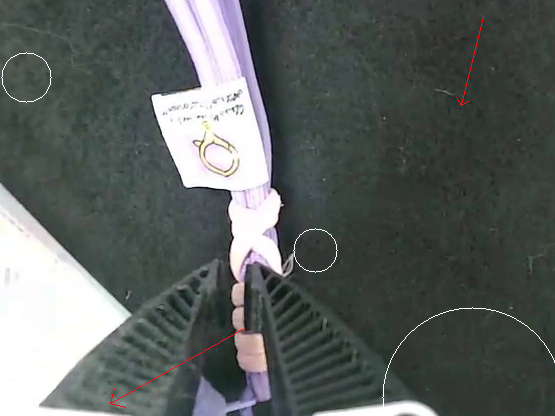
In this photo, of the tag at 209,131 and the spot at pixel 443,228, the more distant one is the spot at pixel 443,228.
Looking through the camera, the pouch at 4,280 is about five inches away.
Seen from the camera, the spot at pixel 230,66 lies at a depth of five inches.
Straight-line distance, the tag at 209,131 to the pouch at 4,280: three inches.
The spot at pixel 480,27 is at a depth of six inches.
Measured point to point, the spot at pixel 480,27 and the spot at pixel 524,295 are three inches apart.
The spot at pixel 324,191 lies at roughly six inches from the camera.
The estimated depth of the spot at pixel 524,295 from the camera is six inches.
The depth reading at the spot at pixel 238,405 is six inches.
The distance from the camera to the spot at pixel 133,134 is six inches.
